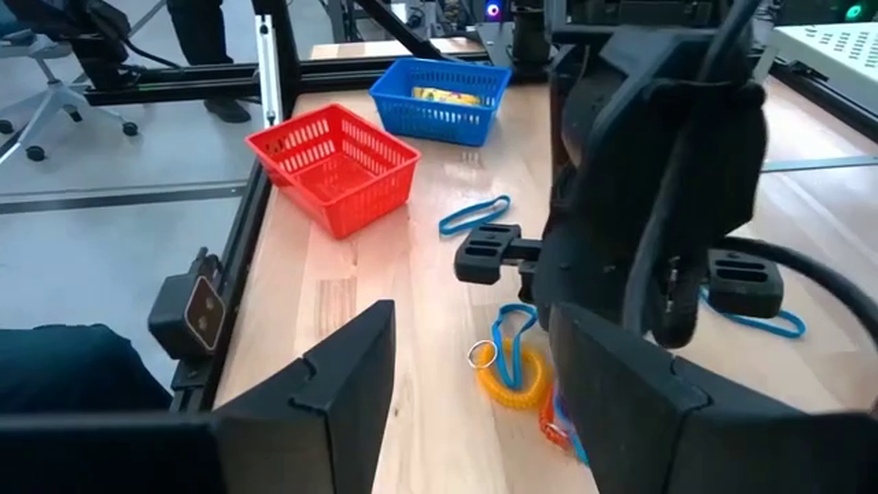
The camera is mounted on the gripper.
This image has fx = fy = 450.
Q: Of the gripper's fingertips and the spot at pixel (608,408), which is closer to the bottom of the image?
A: the spot at pixel (608,408)
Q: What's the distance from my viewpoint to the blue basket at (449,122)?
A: approximately 20.7 inches
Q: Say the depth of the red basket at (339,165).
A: approximately 20.4 inches
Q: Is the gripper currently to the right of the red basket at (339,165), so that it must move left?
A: yes
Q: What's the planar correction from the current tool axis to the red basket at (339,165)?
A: 4.9 inches to the left and 1.6 inches down
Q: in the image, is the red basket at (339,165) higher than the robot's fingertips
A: yes
